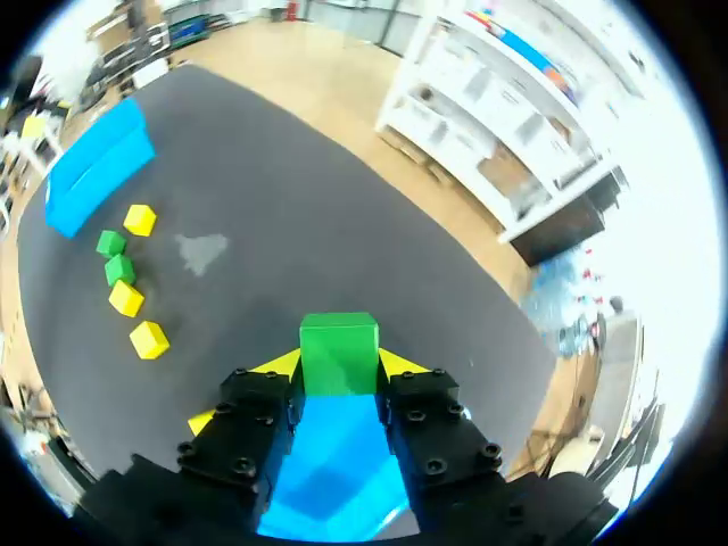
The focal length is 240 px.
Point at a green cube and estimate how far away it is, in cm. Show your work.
Position in the image: (339, 341)
Edges: (300, 354), (378, 354)
Size in pixels = 378 - 300 = 78 px
True size ~ 3.5 cm
Depth = focal length * true size / size in pixels = 240 * 3.5 / 78 = 10.8 cm
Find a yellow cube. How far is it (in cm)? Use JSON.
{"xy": [148, 338], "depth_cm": 17.3}
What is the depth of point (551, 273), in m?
1.131
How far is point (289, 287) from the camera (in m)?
0.254
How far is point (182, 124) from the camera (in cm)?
30.0
